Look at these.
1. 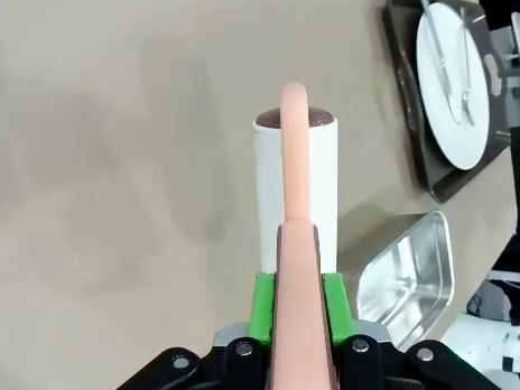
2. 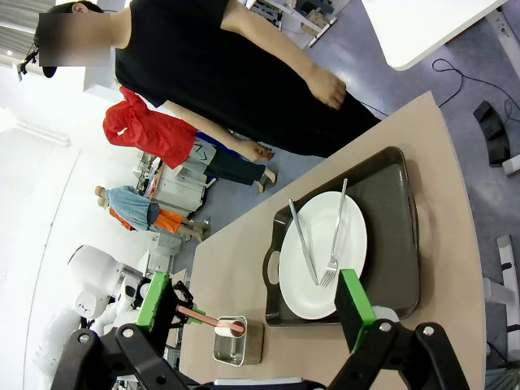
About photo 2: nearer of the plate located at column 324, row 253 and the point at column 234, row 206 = plate located at column 324, row 253
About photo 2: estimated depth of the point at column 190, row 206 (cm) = 447.2
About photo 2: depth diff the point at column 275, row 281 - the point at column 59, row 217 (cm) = -343.6
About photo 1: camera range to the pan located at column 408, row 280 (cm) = 47.5
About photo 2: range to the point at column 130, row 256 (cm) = 478.0
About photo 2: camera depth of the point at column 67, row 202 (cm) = 429.2
